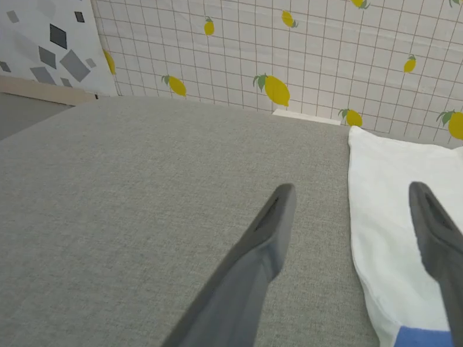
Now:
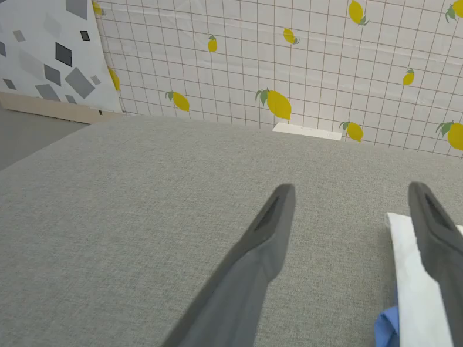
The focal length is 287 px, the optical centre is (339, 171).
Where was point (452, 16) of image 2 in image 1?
[455, 0]
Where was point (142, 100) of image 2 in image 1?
[138, 84]
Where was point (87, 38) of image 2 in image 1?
[81, 19]
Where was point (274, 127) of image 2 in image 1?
[272, 113]
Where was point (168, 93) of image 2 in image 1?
[164, 77]
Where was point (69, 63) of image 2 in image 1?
[64, 45]
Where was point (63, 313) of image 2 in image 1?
[35, 292]
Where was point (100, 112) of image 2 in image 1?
[95, 96]
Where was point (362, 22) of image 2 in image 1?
[363, 5]
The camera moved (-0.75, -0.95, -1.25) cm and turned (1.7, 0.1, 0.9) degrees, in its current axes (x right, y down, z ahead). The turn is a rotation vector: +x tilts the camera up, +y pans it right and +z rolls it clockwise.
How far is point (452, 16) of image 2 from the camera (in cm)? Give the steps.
Match in image 1: (455, 0)
Lens distortion: small
Without the rotation = (455, 0) rotated by (-1.7, -0.1, -0.9) degrees = (450, 10)
Shift in y = 10 − 16 = -6 px, too small to triangulate
Estimated depth ≈ 75.5 cm
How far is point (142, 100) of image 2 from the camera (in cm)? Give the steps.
Match in image 1: (138, 84)
Lens distortion: small
Without the rotation = (138, 84) rotated by (-1.7, -0.1, -0.9) degrees = (138, 96)
Shift in x = 138 − 142 = -4 px, too small to triangulate
Estimated depth ≈ 98.9 cm
